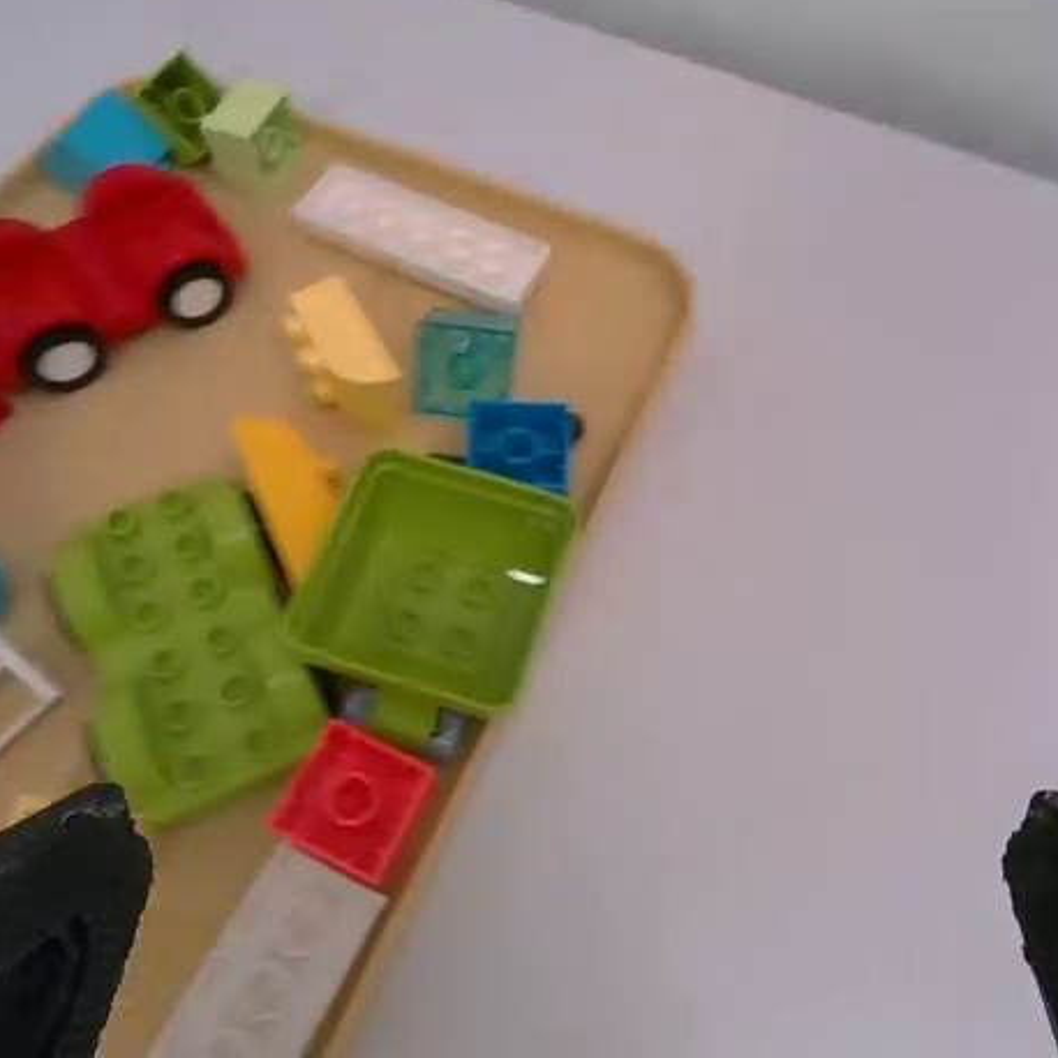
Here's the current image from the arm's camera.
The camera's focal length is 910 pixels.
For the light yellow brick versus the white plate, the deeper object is the white plate.
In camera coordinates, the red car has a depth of twelve inches.
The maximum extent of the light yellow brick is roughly two inches.
